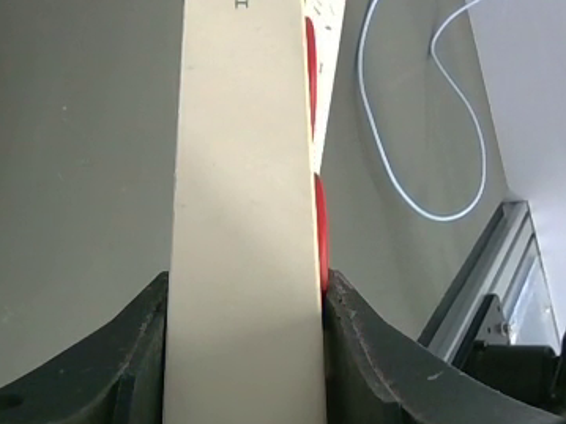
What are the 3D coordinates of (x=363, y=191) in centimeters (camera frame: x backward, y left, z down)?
(-42.1, -5.4, -1.4)

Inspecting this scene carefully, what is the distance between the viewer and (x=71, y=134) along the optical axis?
0.744 ft

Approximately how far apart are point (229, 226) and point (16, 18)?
0.478 feet

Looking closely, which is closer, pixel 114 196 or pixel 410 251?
pixel 114 196

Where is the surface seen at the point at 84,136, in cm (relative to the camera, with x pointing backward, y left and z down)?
(-23.2, 7.6, -2.9)

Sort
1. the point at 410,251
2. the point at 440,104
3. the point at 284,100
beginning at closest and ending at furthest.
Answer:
the point at 284,100 → the point at 410,251 → the point at 440,104

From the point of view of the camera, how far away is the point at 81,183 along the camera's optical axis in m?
0.228

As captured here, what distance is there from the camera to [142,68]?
261mm

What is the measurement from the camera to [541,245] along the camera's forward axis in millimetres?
801

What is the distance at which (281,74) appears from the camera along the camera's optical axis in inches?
5.25

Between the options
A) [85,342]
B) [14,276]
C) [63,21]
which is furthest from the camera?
[63,21]

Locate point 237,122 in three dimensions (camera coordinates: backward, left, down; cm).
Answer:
(-12.7, 1.0, -1.9)

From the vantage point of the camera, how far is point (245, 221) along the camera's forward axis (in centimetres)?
11.8

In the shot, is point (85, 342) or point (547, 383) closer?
point (85, 342)

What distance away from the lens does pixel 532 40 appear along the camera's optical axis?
0.698 metres

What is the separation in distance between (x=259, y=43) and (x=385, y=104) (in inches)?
13.53

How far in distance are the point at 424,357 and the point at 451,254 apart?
18.70 inches

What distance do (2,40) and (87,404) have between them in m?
0.175

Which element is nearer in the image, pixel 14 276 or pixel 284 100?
pixel 284 100

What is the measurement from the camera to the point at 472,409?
71 mm

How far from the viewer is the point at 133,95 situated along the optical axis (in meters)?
0.255

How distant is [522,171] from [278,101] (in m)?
0.701

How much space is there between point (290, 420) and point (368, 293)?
0.313 m
